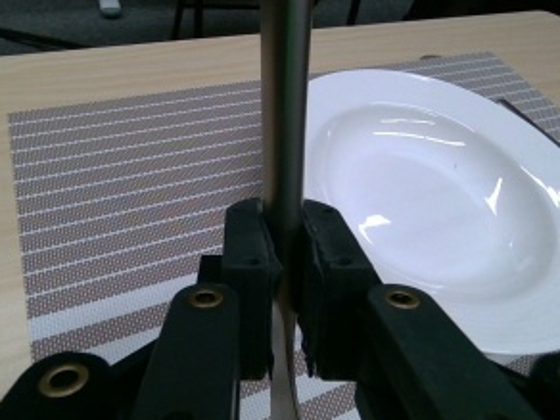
closer one (the round white ceramic plate @ (453, 194), the striped woven placemat @ (127, 177)) = The striped woven placemat
closer one (the surface at (365, 35), the slim silver metal knife @ (284, 100)) = The slim silver metal knife @ (284, 100)
closer one (the surface at (472, 236), the surface at (246, 296)) = The surface at (246, 296)
closer one (the surface at (445, 41), the surface at (509, 313)) = The surface at (509, 313)
closer one (the surface at (543, 348), the surface at (296, 248)) = The surface at (296, 248)
the slim silver metal knife @ (284, 100) to the surface at (365, 35) straight line = 38.3 centimeters
the striped woven placemat @ (127, 177) to the round white ceramic plate @ (453, 194) dist = 21.4 centimeters
